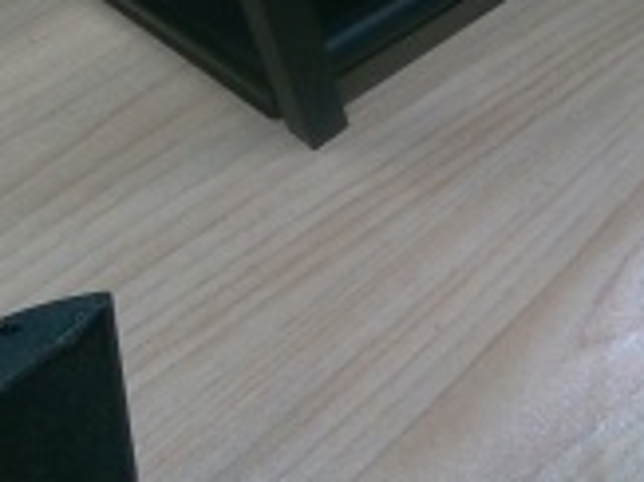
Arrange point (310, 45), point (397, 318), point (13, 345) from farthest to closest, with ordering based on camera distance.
point (310, 45) → point (397, 318) → point (13, 345)

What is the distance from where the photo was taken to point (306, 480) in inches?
5.32

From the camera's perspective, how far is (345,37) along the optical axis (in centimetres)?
19.3

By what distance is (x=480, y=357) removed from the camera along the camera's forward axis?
14.2cm

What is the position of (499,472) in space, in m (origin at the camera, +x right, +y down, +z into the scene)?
(0.027, 0.035, 0.127)

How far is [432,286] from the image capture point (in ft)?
0.51

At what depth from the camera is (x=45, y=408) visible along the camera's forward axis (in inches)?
3.08

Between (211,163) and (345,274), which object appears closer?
(345,274)

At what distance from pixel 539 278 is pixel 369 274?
3.2 centimetres

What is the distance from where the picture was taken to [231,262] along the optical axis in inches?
6.80

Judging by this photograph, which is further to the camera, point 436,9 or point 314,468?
point 436,9

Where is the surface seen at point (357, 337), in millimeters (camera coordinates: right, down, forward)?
(7, 17, 152)

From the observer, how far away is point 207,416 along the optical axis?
0.15m

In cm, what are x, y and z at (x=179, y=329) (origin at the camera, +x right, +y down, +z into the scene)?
(-2.6, 1.7, 16.4)

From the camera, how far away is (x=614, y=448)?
124 mm

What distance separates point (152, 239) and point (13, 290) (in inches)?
1.13

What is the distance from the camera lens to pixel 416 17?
0.20 meters

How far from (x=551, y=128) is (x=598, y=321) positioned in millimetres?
51

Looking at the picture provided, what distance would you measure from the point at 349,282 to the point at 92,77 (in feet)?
0.35

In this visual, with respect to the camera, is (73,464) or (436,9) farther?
(436,9)

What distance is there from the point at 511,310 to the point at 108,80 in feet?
0.42

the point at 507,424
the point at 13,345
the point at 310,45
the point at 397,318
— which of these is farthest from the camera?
the point at 310,45

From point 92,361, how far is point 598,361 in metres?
0.08
